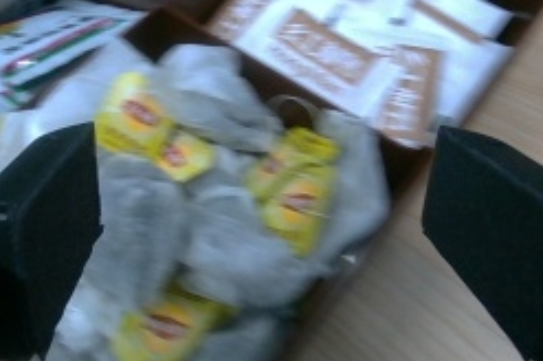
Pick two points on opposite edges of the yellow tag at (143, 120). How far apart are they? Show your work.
True span ≈ 2.6 cm
Edge pixels: (104, 101), (167, 133)
Span in the image = √((167 − 104)² + (133 − 101)²) = 71 px
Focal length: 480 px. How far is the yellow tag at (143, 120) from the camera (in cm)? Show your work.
Depth = focal length × true span ÷ span in the image = 480 × 2.6 ÷ 71 = 17.6 cm
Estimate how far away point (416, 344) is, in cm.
17.0
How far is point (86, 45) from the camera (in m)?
0.193
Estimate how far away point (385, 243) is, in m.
0.192
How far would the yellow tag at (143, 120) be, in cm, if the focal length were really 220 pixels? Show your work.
Depth = focal length × true span ÷ span in the image = 220 × 2.6 ÷ 71 = 8.1 cm
